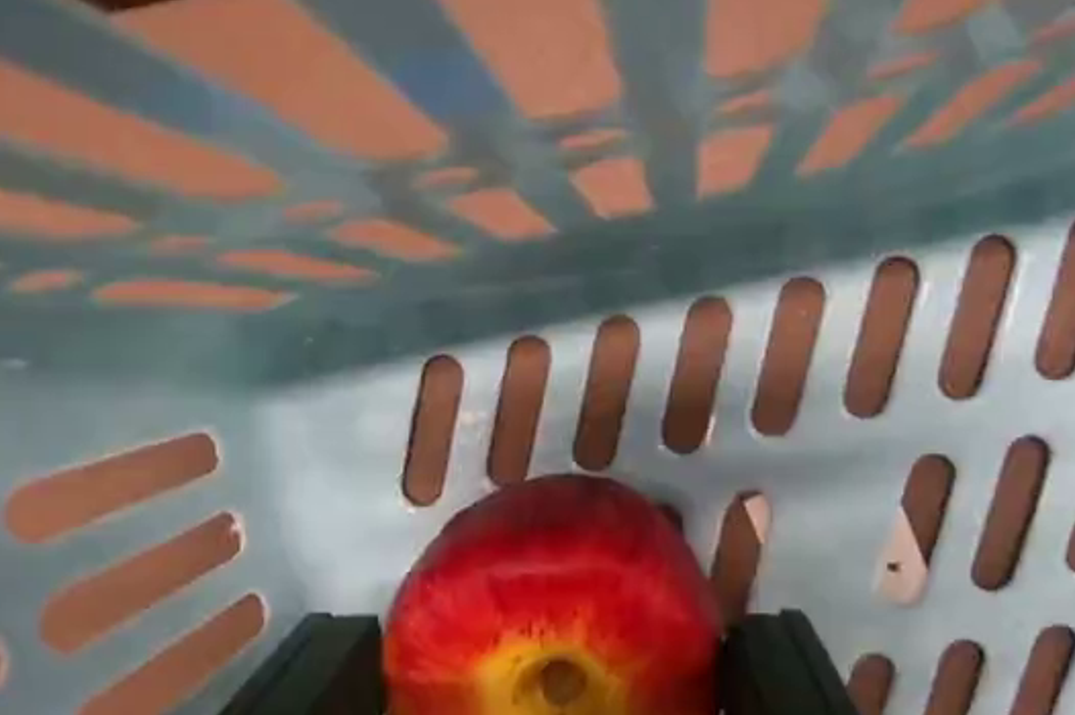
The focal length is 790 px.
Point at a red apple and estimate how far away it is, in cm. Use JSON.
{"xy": [552, 640], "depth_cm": 12.6}
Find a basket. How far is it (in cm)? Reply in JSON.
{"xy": [802, 211], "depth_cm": 17.6}
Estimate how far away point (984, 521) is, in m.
0.185
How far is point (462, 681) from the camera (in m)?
0.129
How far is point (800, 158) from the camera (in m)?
0.133
